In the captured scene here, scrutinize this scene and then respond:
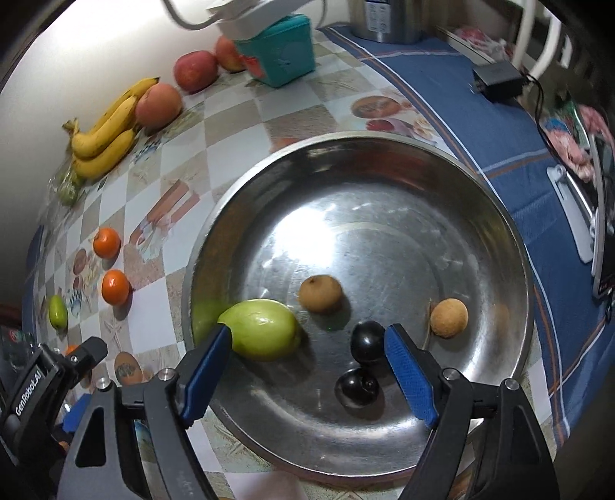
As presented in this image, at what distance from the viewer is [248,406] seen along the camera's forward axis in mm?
131

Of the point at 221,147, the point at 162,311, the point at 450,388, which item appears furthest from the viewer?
the point at 221,147

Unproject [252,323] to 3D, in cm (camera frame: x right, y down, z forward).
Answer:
(-3.0, 3.3, 12.7)

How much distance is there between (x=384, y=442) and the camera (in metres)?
0.118

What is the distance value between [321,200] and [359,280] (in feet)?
0.221

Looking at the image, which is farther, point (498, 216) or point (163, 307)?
point (163, 307)

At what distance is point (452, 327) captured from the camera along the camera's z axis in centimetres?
11.7

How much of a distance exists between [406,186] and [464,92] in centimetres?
20.1

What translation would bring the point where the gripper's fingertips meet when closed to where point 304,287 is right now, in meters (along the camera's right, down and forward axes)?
(-0.002, -0.022, 0.012)

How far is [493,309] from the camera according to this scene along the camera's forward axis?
12.5 centimetres

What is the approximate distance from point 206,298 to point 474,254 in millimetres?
194

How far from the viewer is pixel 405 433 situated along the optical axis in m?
0.117

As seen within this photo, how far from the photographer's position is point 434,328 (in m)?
0.126

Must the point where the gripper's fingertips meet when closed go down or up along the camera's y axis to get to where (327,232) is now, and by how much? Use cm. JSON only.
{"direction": "up", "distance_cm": 6.0}

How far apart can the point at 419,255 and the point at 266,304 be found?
10.9cm

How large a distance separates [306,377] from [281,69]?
30.9 centimetres

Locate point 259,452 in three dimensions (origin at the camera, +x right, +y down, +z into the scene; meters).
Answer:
(-0.029, 0.115, 0.109)

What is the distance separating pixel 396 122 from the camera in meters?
0.184

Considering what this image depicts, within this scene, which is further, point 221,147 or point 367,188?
point 221,147

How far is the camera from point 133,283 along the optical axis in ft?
0.643

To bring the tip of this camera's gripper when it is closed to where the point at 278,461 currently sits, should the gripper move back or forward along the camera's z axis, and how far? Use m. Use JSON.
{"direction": "back", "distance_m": 0.024}

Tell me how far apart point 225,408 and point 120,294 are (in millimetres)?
152

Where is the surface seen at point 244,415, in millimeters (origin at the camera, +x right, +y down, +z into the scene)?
(-39, 97, 124)

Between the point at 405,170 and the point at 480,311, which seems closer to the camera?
the point at 480,311

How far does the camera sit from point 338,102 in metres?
0.203

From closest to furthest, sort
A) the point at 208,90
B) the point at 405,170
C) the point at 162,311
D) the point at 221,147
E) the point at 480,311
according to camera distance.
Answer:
the point at 480,311
the point at 405,170
the point at 162,311
the point at 221,147
the point at 208,90

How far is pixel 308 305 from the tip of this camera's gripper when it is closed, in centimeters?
1.5
